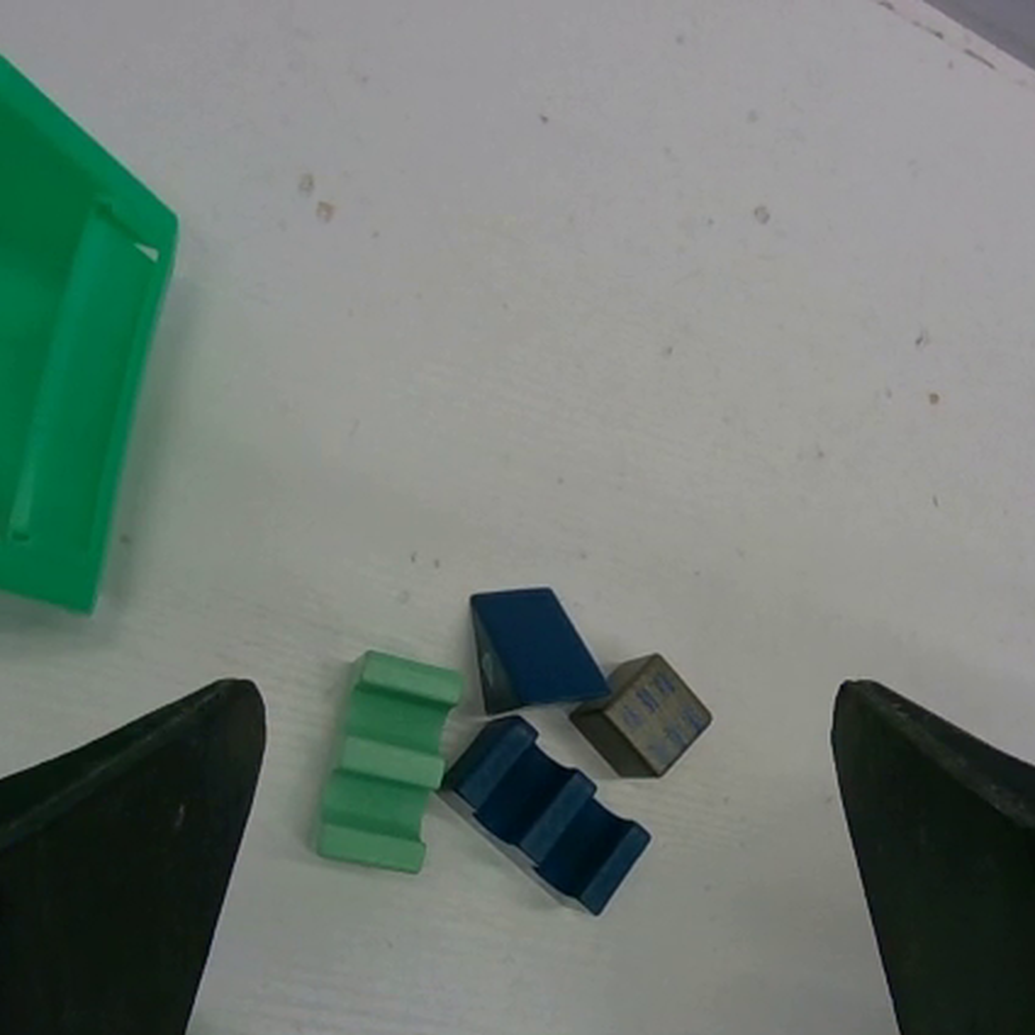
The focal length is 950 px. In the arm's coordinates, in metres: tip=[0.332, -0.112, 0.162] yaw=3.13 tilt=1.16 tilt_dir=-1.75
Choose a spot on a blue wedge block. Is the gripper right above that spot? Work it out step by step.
Blue wedge block: pixel (532, 644)
Spot straight below the gripper: (382, 804)
Error right in the image ≈ 0.043 m
Error up in the image ≈ 0.051 m
Image right, in the arm's axes = (cos(yaw), sin(yaw)) = (cos(3.13), sin(3.13)) = (-1.000, 0.012)
Image up, in the arm's axes = (-sin(yaw), cos(yaw)) = (-0.012, -1.000)
Move = error right · image right + error up · image up = 0.043 · (-1.000, 0.012) + 0.051 · (-0.012, -1.000) = (-0.044, -0.050) m
New position = tip + move = (0.332, -0.112) + (-0.044, -0.050) = (0.288, -0.162) m
Distance to move = √((-0.044)² + (-0.050)²) = 0.067 m
Lined up (within 0.02 m)? 0.067 ≥ 0.02, so no
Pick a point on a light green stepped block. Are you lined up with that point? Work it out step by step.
Light green stepped block: pixel (385, 763)
Spot straight below the gripper: (382, 804)
Error right in the image ≈ -0.001 m
Error up in the image ≈ 0.011 m
Image right, in the arm's axes = (cos(yaw), sin(yaw)) = (cos(3.13), sin(3.13)) = (-1.000, 0.012)
Image up, in the arm's axes = (-sin(yaw), cos(yaw)) = (-0.012, -1.000)
Move = error right · image right + error up · image up = -0.001 · (-1.000, 0.012) + 0.011 · (-0.012, -1.000) = (0.001, -0.011) m
New position = tip + move = (0.332, -0.112) + (0.001, -0.011) = (0.333, -0.123) m
Distance to move = √(0.001² + (-0.011)²) = 0.011 m
Lined up (within 0.02 m)? 0.011 < 0.02, so yes
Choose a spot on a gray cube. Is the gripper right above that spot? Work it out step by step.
Gray cube: pixel (641, 712)
Spot straight below the gripper: (382, 804)
Error right in the image ≈ 0.079 m
Error up in the image ≈ 0.031 m
Image right, in the arm's axes = (cos(yaw), sin(yaw)) = (cos(3.13), sin(3.13)) = (-1.000, 0.012)
Image up, in the arm's axes = (-sin(yaw), cos(yaw)) = (-0.012, -1.000)
Move = error right · image right + error up · image up = 0.079 · (-1.000, 0.012) + 0.031 · (-0.012, -1.000) = (-0.079, -0.030) m
New position = tip + move = (0.332, -0.112) + (-0.079, -0.030) = (0.253, -0.142) m
Distance to move = √((-0.079)² + (-0.030)²) = 0.085 m
Lined up (within 0.02 m)? 0.085 ≥ 0.02, so no
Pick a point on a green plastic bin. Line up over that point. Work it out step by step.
Green plastic bin: pixel (76, 415)
Spot straight below the gripper: (382, 804)
Error right in the image ≈ -0.090 m
Error up in the image ≈ 0.096 m
Image right, in the arm's axes = (cos(yaw), sin(yaw)) = (cos(3.13), sin(3.13)) = (-1.000, 0.012)
Image up, in the arm's axes = (-sin(yaw), cos(yaw)) = (-0.012, -1.000)
Move = error right · image right + error up · image up = -0.090 · (-1.000, 0.012) + 0.096 · (-0.012, -1.000) = (0.089, -0.097) m
New position = tip + move = (0.332, -0.112) + (0.089, -0.097) = (0.421, -0.209) m
Distance to move = √(0.089² + (-0.097)²) = 0.132 m
Lined up before the move (within 0.02 m)? 0.132 ≥ 0.02, so no
